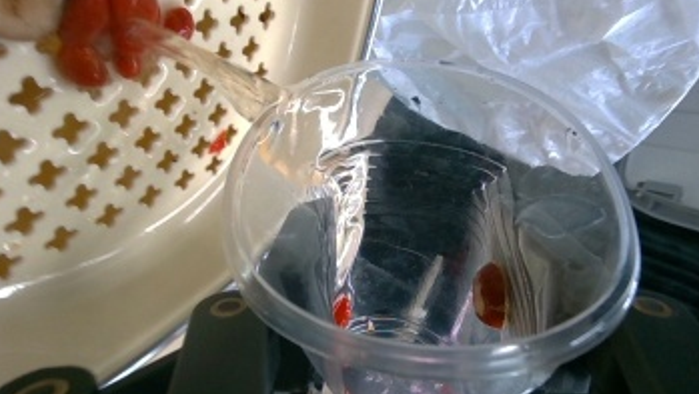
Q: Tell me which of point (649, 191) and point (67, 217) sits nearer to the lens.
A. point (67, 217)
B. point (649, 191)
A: A.
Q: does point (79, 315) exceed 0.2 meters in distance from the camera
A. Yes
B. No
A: B.
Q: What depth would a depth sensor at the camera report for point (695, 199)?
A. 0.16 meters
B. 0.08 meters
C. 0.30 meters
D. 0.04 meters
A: C.
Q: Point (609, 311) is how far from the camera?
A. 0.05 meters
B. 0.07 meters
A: B.
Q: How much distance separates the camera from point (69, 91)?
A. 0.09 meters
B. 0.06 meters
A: A.
